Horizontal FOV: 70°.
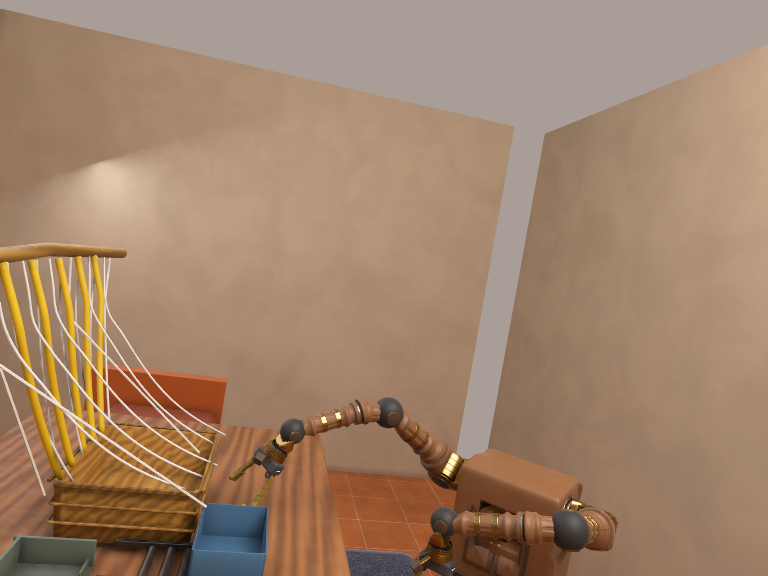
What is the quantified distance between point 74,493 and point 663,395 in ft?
7.394

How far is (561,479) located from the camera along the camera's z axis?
1681mm

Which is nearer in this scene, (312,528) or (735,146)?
(312,528)

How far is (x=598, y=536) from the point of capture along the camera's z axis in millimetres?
1403

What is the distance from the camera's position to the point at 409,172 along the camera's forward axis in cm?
379.1

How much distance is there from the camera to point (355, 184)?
12.231ft

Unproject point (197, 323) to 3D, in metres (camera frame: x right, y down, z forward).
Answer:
(-1.223, 0.233, 3.609)

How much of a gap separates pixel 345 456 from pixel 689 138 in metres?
2.848

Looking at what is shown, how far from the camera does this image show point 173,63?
3451mm

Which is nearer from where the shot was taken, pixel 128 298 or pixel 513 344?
pixel 128 298

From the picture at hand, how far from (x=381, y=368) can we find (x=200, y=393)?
148.7cm

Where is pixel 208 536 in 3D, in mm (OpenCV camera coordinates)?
(-445, 630, 1395)

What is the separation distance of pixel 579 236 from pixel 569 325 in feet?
1.760

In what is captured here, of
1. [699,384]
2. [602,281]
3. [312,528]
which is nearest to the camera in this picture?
[312,528]

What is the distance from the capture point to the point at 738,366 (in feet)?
6.765

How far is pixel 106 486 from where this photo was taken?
1297 millimetres

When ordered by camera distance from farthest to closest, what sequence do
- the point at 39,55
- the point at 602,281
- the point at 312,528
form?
the point at 39,55 > the point at 602,281 > the point at 312,528

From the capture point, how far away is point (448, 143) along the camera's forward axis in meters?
3.826

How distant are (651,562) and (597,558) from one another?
1.277ft

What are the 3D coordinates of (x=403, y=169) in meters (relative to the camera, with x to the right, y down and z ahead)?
(0.134, -0.814, 3.781)

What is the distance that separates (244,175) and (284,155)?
0.292 m

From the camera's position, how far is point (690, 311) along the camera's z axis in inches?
92.05

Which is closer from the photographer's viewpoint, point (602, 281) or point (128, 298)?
point (602, 281)
